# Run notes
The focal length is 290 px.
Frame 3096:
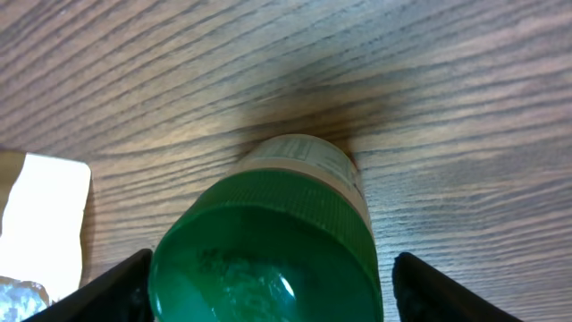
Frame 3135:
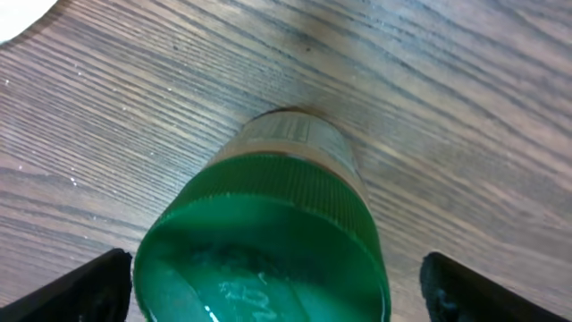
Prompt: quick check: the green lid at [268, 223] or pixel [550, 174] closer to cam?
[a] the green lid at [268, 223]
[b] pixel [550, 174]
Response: a

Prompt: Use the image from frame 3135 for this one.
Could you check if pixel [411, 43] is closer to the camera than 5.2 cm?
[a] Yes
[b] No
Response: b

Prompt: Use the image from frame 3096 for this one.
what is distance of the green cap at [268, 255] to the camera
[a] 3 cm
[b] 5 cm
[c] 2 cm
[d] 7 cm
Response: d

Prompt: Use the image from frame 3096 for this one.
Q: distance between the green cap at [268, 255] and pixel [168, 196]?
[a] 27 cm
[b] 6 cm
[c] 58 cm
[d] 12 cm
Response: d

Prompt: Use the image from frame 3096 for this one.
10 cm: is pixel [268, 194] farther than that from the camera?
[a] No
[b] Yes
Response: a

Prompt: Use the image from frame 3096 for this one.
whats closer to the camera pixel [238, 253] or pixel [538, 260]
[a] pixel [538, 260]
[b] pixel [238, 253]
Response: b

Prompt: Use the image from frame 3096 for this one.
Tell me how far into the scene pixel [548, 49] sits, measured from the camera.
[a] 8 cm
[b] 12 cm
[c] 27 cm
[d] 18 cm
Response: b

